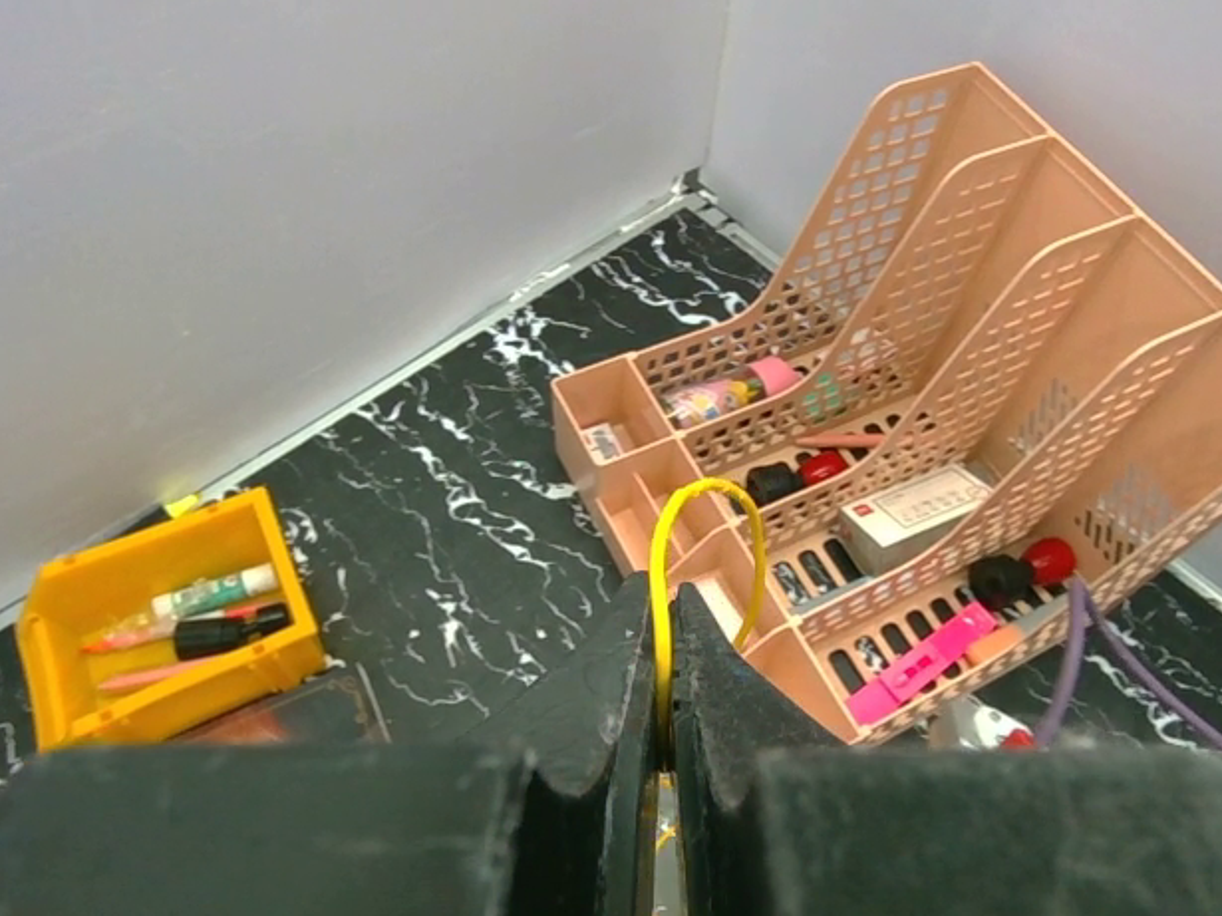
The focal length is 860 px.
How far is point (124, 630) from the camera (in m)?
0.584
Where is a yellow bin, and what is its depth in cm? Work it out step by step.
Position in the image: (98, 585)
Edge pixels: (26, 679), (300, 581)
Apparent size = sqrt((300 - 26)**2 + (679 - 581)**2) = 291 px
Actual size ~ 18.5 cm
Distance from the camera = focal length * actual size / apparent size = 860 * 18.5 / 291 = 54.7 cm
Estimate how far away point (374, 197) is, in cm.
63.0
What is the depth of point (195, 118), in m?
0.501
